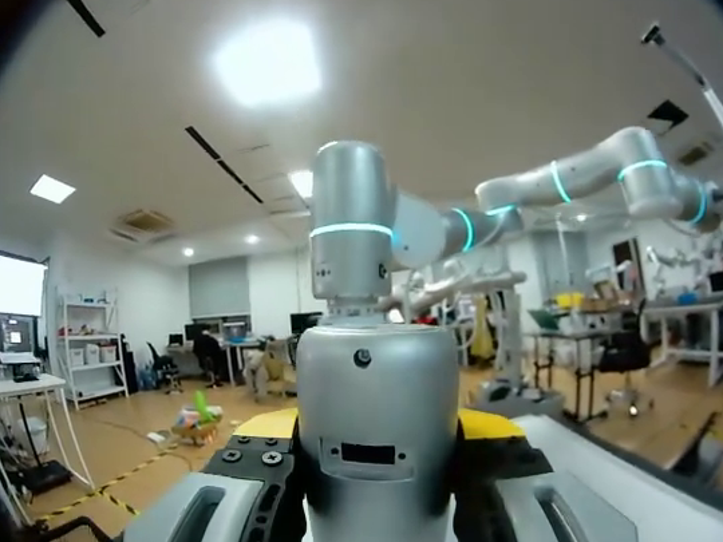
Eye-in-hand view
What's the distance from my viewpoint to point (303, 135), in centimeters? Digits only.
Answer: 235.4
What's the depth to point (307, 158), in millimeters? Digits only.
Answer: 2732
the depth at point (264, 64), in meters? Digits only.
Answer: 1.382
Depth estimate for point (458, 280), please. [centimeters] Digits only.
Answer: 141.6
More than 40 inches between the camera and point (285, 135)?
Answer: Yes.
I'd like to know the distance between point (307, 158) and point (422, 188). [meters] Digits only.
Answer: 1.606
